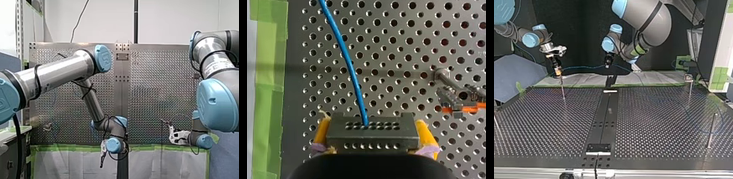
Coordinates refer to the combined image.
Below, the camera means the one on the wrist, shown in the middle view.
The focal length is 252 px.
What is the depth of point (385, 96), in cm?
31.7
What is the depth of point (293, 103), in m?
0.337
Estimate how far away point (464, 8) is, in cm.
29.3
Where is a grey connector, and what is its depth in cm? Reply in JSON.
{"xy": [371, 130], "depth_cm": 11.7}
